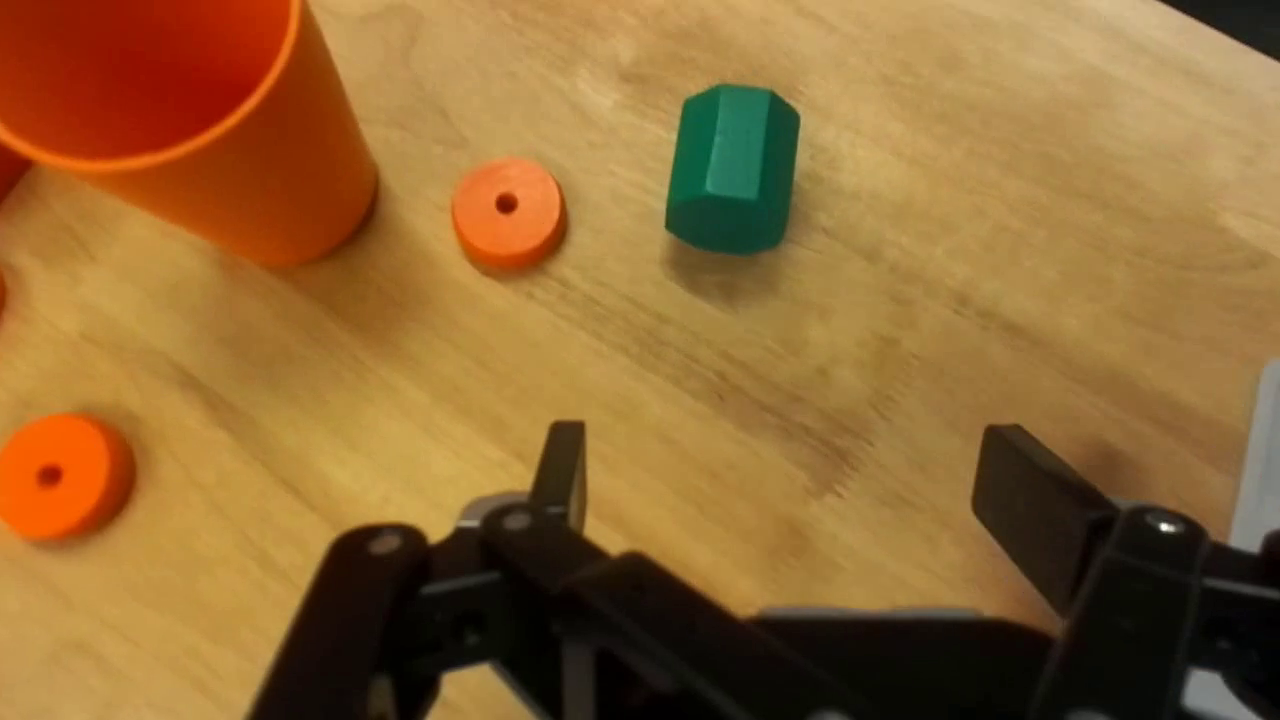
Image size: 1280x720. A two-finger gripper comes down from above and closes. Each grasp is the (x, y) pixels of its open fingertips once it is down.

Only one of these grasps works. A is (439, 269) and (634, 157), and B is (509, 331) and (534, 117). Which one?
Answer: B

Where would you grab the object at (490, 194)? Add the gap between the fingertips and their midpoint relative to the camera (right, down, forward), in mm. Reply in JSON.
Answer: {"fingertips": [[514, 134], [525, 307]], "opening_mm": 63, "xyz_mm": [-42, -49, 246]}

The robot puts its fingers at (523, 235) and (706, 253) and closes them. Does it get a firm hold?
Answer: No

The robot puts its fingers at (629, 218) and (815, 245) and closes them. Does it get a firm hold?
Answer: Yes

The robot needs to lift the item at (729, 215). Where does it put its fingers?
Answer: [[638, 179], [817, 202]]

